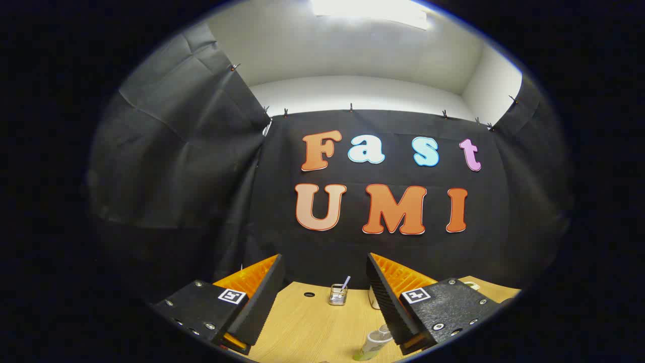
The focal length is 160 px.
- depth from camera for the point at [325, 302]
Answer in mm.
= 547
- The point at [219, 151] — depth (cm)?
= 68.0
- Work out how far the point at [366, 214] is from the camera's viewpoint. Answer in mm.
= 804
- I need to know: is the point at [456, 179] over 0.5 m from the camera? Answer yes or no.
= yes
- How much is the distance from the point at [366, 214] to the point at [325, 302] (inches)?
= 20.8
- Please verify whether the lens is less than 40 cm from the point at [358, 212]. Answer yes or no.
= no
